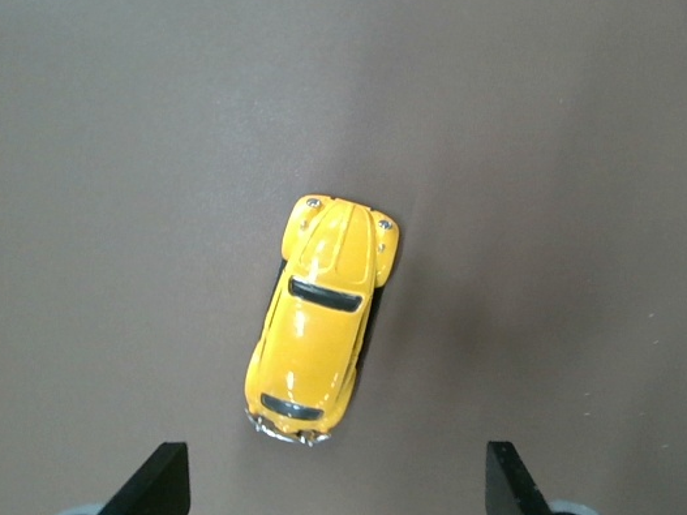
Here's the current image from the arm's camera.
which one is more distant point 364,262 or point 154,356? Comparing how far point 364,262 and point 154,356 are from the camera, the farther is point 154,356.
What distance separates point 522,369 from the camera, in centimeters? Looking through the camera, point 522,369 is about 23.3 centimeters away.
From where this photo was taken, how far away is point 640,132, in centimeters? The scene depth at point 640,132 is 21.9 centimeters.
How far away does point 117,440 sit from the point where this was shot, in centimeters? The depth of point 117,440 is 24.5 centimeters.
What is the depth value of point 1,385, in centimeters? The z-distance from the camera to point 1,385 is 24.4 centimeters.
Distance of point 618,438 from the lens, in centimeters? Point 618,438 lies at roughly 23.5 centimeters from the camera.
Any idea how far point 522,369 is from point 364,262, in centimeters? The segment joining point 522,369 and point 364,262 has a length of 9.5 centimeters.
